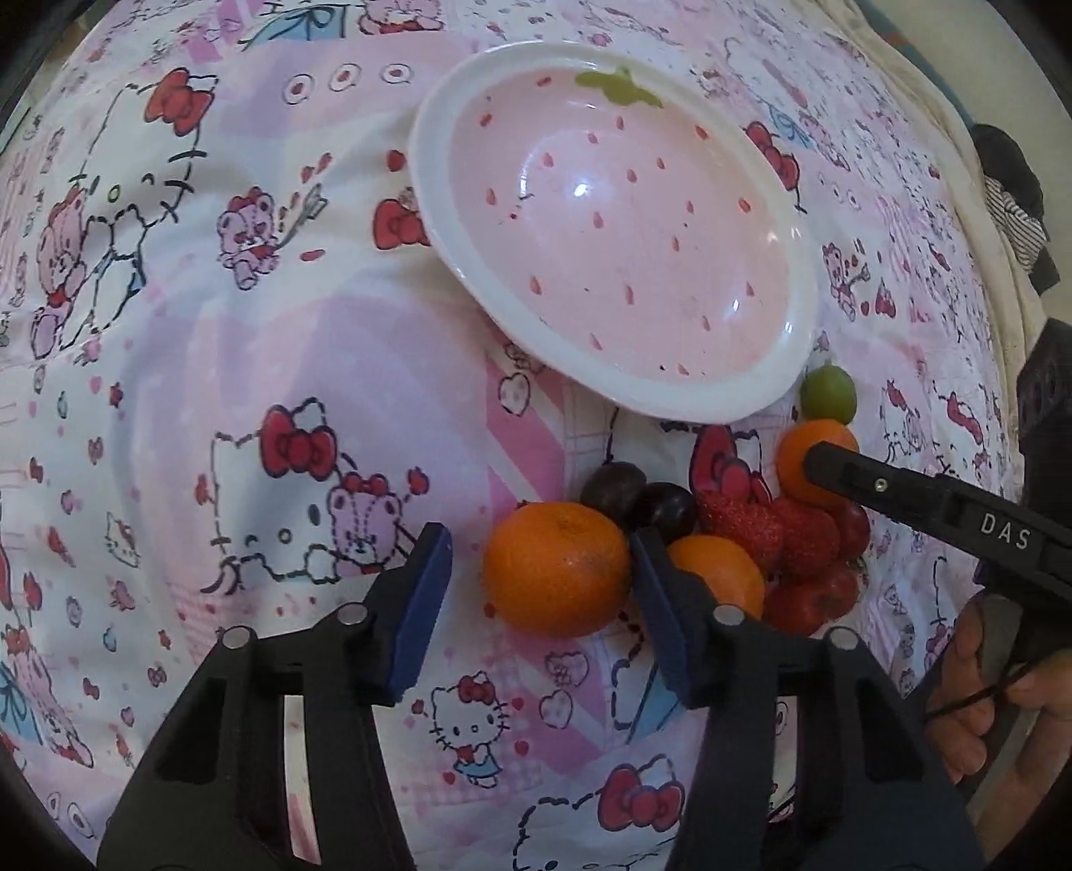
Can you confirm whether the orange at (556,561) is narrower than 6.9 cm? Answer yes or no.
yes
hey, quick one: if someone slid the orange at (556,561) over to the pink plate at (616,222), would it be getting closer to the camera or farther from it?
farther
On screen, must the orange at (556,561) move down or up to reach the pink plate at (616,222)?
up
